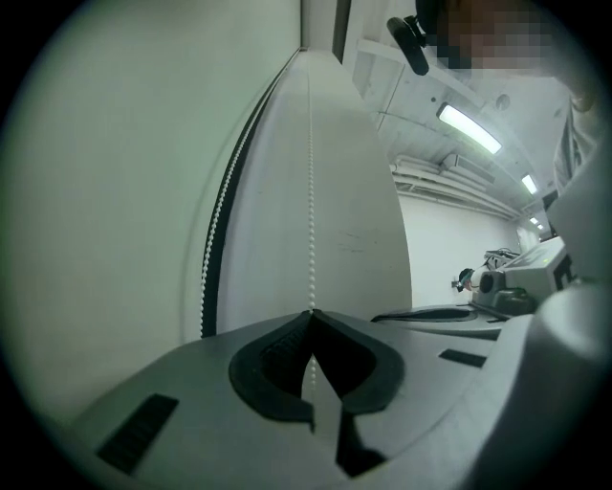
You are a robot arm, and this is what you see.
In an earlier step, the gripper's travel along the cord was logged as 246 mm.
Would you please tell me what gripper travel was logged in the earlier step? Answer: The gripper's travel was logged as 246 mm.
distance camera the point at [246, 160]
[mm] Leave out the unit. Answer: 189
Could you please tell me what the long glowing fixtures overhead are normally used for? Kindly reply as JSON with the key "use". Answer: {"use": "lighting the room"}
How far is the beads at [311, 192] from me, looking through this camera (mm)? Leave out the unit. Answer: 173
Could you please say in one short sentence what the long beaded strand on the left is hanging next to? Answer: The beaded strand on the left is hanging next to a dark vertical strip.
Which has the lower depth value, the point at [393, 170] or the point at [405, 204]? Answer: point at [393, 170]
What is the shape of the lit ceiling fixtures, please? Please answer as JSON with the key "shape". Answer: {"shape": "long rectangle"}
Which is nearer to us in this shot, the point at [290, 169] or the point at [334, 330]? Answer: point at [334, 330]
